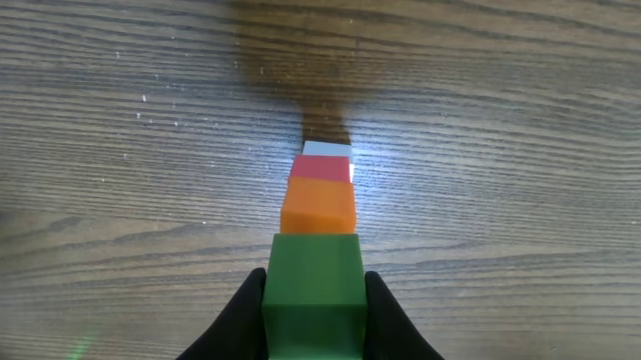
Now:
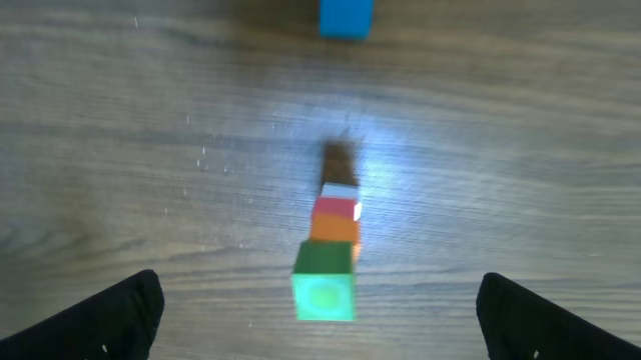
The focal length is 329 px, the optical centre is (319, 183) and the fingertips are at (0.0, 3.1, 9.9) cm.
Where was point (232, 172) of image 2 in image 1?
[186, 126]
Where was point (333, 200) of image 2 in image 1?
[319, 158]
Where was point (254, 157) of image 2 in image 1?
[214, 105]
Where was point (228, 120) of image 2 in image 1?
[174, 54]
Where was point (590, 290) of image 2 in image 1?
[625, 264]
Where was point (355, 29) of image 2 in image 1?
out of view
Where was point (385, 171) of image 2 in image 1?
[386, 121]
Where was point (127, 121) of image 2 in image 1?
[33, 57]
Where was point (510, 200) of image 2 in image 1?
[541, 158]
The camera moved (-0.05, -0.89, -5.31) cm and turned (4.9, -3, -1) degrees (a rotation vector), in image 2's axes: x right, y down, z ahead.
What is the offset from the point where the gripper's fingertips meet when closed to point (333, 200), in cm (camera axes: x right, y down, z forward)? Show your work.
In image 1: (319, 158)
Lens distortion: small
With the camera's turn undone = (319, 158) rotated by (-4.9, 3, 1) degrees = (336, 186)
Parallax in y = 186 - 200 = -14 px
Pixels from centre = 186 - 183 = 3 px
Depth = (focal length · move down - pixels from centre · move ahead) / parallax = (329 · (-0.89) - 3 · (-5.31)) / (-14) = (-292.81 - (-15.93)) / (-14) = -276.88 / (-14) = 19.8 cm
Right of the camera = (x - centre x) · depth / focal length = (333 - 319) · 19.8 / 329 = 0.8 cm
Down from the camera = (y - centre y) · depth / focal length = (200 - 183) · 19.8 / 329 = 1.0 cm
Offset = (right, down, depth) - fingertips = (0.8, 1.0, 19.8) - (0.0, 3.1, 9.9) = (0.8, -2.1, 9.9) cm
Would the fingertips close on that exact spot? no
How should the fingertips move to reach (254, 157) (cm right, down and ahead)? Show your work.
In image 1: (214, 105)
Lens distortion: small
With the camera's turn undone = (214, 105) rotated by (-4.9, 3, 1) degrees = (235, 134)
Parallax in y = 134 - 157 = -23 px
Pixels from centre = 134 - 183 = -49 px
Depth = (focal length · move down - pixels from centre · move ahead) / parallax = (329 · (-0.89) - (-49) · (-5.31)) / (-23) = (-292.81 - 260.19) / (-23) = -553 / (-23) = 24.0 cm
Right of the camera = (x - centre x) · depth / focal length = (254 - 319) · 24.0 / 329 = -4.7 cm
Down from the camera = (y - centre y) · depth / focal length = (157 - 183) · 24.0 / 329 = -1.9 cm
Offset = (right, down, depth) - fingertips = (-4.7, -1.9, 24.0) - (0.0, 3.1, 9.9) = (-4.7, -5.0, 14.1) cm
Would the fingertips close on that exact spot? no
